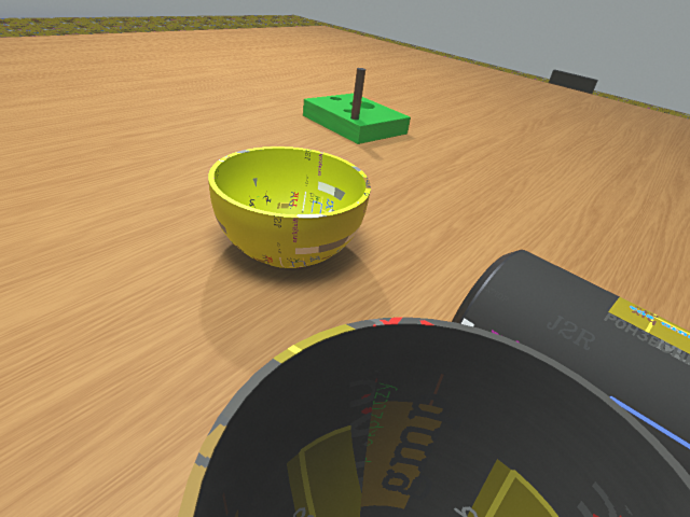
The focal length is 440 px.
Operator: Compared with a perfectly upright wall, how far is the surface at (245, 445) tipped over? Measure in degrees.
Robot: 5
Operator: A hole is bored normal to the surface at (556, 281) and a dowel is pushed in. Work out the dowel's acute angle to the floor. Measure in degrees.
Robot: 87
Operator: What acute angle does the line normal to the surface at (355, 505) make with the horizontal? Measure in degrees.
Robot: 17
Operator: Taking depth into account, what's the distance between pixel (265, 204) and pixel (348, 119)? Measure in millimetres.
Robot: 193
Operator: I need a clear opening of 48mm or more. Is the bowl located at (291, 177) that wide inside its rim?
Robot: Yes
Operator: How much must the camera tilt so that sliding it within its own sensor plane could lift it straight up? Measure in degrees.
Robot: 35
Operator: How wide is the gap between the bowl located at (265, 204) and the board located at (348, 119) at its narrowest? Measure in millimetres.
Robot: 157
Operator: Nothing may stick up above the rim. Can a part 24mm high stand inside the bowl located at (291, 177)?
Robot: Yes
